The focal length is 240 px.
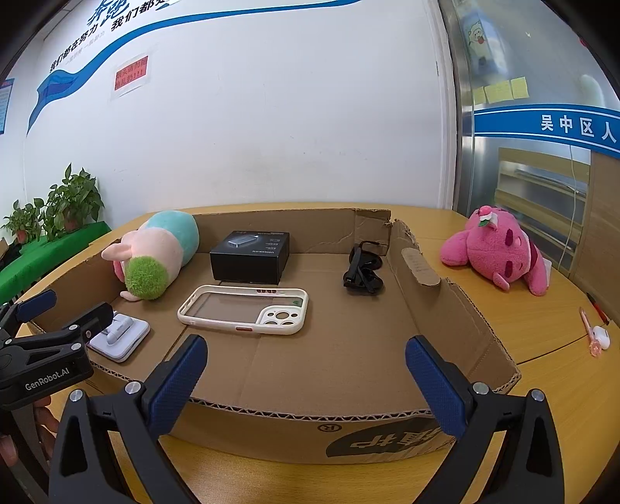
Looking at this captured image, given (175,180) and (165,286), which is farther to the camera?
(175,180)

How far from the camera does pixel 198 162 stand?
829 mm

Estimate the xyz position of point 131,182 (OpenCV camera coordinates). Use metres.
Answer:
(-0.844, -0.408, 0.865)

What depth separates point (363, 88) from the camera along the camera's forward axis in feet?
2.23

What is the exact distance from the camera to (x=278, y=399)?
16.4cm

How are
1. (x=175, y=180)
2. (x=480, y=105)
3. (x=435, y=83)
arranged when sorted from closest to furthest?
(x=480, y=105) → (x=435, y=83) → (x=175, y=180)

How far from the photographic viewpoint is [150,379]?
0.211ft

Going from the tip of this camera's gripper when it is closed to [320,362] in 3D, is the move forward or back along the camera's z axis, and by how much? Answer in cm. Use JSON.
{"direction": "forward", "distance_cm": 7.0}

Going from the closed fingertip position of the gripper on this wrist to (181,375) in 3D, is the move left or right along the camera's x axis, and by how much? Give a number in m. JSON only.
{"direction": "left", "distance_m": 0.049}

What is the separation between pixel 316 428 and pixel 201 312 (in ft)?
0.73

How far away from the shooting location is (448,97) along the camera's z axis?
64.3cm

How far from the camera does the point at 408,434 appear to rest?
0.291 feet

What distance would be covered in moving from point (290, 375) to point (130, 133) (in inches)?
48.34

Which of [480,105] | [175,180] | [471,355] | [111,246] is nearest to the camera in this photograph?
[471,355]

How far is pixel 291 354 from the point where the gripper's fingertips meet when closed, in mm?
92

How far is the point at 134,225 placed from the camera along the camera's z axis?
2.350 ft

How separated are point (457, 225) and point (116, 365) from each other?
0.86 metres

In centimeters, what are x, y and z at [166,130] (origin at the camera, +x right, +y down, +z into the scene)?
(-60.0, -58.7, 76.3)

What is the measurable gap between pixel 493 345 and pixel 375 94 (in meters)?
0.91

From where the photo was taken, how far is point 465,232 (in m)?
0.40

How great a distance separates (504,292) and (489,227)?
0.11m

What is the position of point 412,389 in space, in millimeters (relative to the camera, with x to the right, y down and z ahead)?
(88, 101, 165)

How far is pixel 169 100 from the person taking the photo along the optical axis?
70.1cm

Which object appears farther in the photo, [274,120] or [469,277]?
[274,120]

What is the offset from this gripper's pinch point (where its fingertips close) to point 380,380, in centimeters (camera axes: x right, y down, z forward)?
(6.1, 5.8, 4.8)

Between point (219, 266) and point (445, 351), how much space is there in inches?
11.56

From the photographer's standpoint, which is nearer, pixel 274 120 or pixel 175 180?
pixel 274 120
